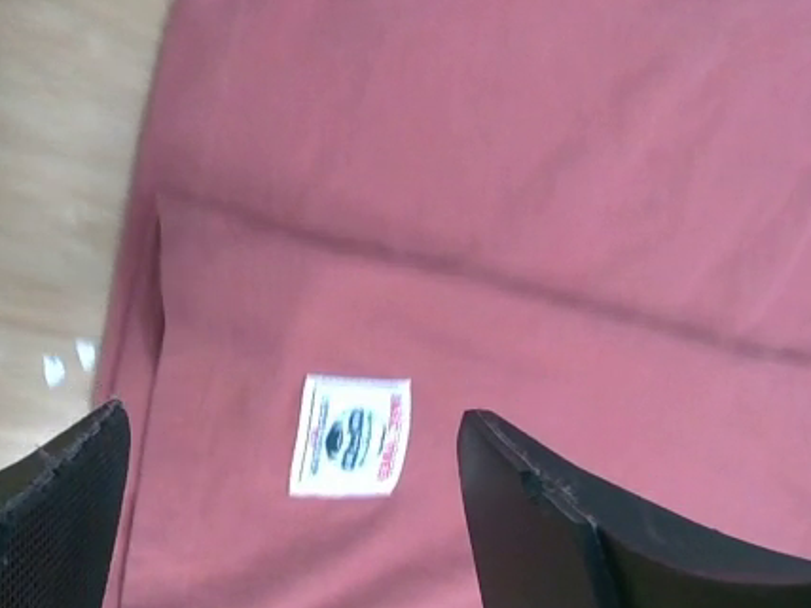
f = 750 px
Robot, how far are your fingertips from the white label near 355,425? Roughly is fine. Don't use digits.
Four inches.
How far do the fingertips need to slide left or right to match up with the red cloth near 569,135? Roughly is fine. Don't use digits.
Four inches right.
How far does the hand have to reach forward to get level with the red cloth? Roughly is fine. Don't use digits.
Six inches.
